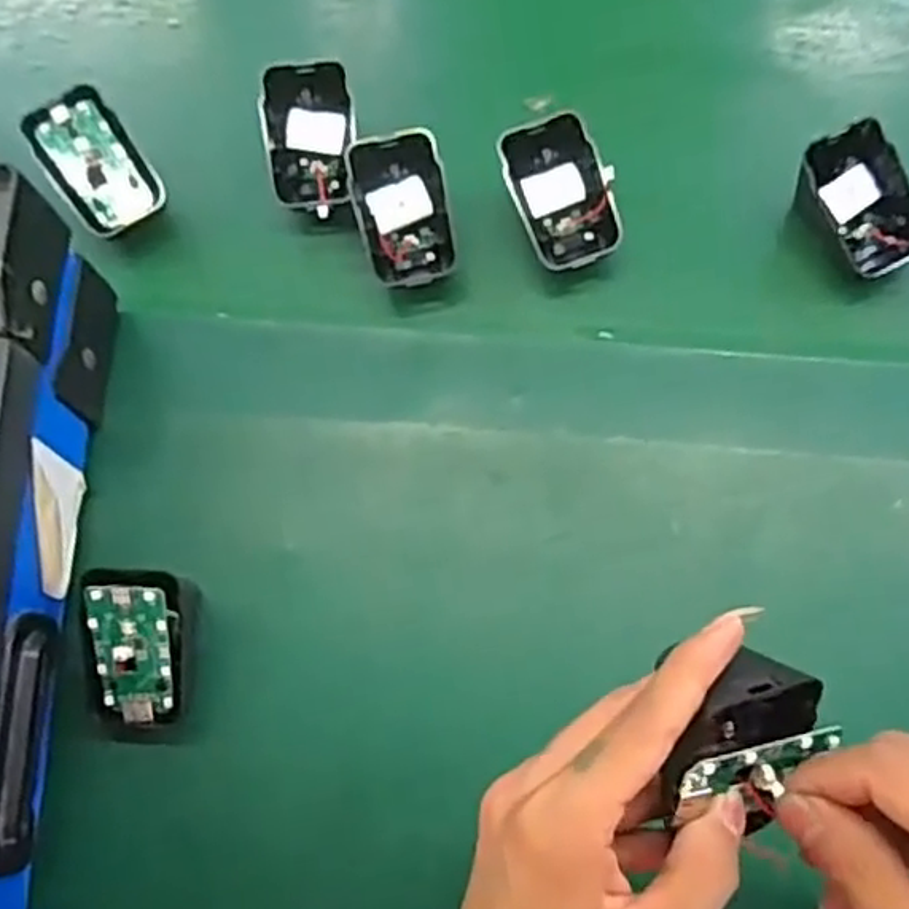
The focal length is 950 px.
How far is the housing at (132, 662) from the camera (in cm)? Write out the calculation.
Opposite edges: (138, 569), (138, 734)
Real span ~ 7.0 cm
Apparent span = 734 - 569 = 165 px
Depth = focal length * real span / apparent span = 950 * 7.0 / 165 = 40.3 cm
